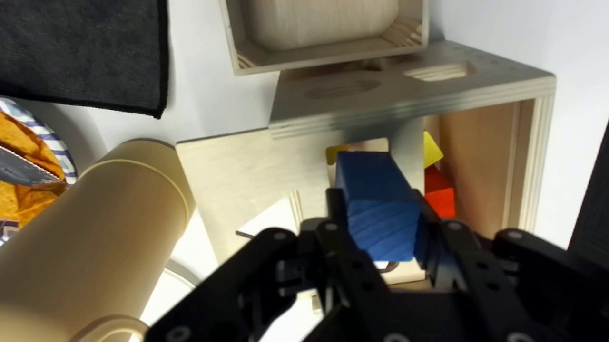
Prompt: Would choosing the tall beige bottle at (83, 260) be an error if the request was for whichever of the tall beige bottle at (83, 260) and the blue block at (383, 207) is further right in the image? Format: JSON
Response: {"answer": "yes"}

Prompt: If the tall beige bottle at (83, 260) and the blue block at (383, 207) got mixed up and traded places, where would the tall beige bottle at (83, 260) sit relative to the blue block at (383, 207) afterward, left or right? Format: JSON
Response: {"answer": "right"}

